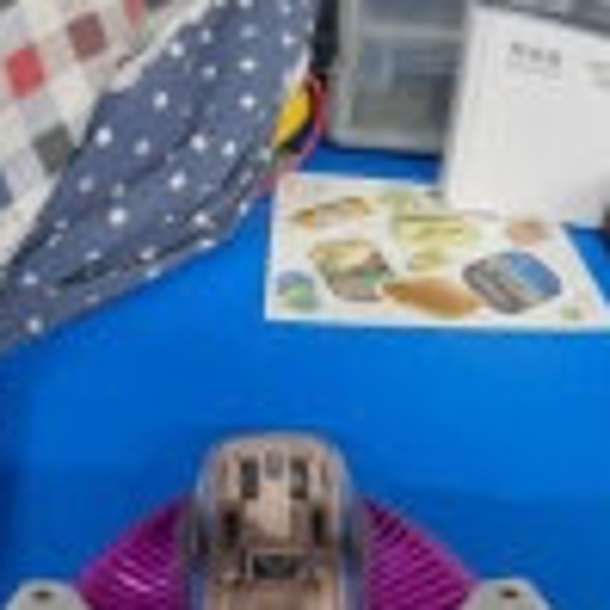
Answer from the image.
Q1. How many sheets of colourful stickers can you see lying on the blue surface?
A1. There is one sheet of colourful stickers on the blue surface.

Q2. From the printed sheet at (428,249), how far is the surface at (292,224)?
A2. 8.8cm

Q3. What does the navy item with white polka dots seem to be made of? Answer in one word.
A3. Fabric

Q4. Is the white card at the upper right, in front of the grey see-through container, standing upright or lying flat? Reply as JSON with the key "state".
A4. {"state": "upright"}

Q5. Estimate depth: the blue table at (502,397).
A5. 25.3cm

